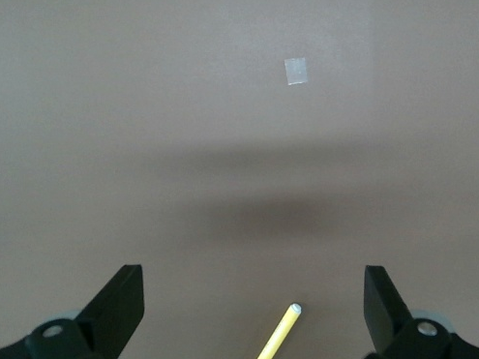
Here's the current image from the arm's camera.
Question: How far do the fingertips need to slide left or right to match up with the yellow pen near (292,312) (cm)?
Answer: right: 2.8cm

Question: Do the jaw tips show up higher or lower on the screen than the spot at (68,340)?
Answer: higher

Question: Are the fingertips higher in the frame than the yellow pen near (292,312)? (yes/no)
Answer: yes

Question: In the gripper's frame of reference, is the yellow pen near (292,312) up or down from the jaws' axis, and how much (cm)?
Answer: down: 19.0cm

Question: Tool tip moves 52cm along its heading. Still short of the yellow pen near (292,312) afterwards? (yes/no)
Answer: no

